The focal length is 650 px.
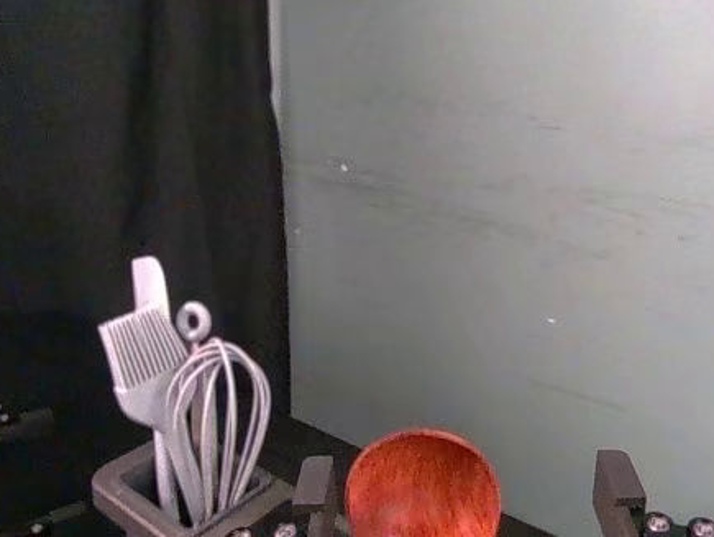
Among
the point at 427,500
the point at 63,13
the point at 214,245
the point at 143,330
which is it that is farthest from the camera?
the point at 214,245

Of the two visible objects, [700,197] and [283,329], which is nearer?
[700,197]

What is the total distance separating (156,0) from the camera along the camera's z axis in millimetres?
809

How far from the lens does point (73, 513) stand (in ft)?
1.34

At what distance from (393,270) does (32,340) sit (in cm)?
45.2

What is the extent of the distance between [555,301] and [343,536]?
538 mm

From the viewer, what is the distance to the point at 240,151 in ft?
3.01

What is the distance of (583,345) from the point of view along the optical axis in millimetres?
770

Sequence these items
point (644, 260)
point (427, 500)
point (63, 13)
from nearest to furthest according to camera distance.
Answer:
point (427, 500) → point (644, 260) → point (63, 13)

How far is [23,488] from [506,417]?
0.56 m

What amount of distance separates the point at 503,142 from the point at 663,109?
18.5 centimetres

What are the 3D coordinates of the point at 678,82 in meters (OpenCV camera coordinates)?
(0.327, -0.189, 0.620)

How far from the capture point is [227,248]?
0.97m

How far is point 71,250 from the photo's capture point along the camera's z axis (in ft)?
2.82

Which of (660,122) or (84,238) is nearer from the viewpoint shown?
(660,122)

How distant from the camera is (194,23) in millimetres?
837

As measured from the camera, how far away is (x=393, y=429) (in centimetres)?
99.7

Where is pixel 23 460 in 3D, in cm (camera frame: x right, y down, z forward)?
(-29.2, 16.9, 60.8)

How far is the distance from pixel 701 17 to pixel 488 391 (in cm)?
52.5

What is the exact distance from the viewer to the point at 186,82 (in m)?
0.86

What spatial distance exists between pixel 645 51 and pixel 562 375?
398 millimetres

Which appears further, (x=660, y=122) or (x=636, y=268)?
(x=636, y=268)

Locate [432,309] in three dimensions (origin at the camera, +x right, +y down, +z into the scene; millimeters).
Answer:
(105, 56, 886)
